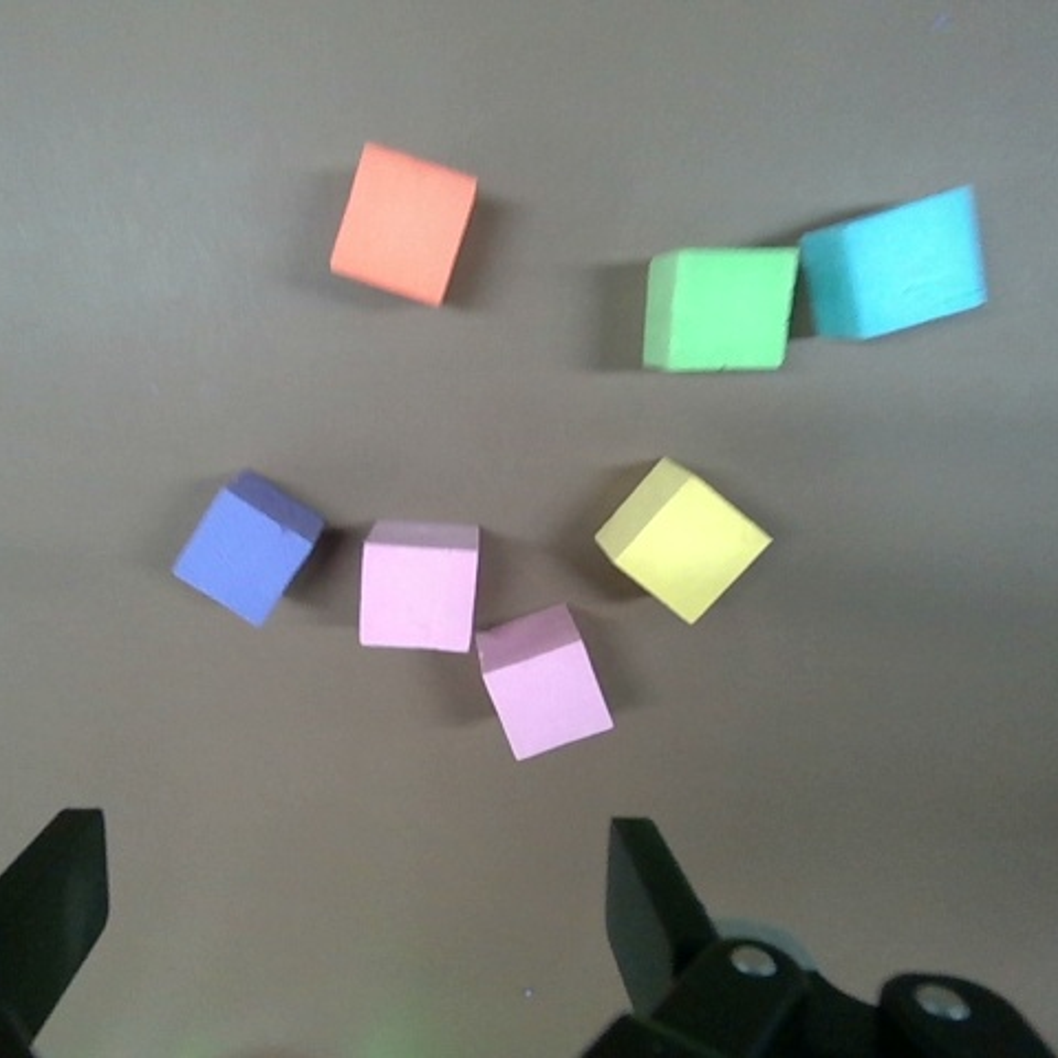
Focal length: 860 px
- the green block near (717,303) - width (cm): 7
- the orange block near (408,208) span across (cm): 6
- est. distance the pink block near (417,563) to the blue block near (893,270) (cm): 29
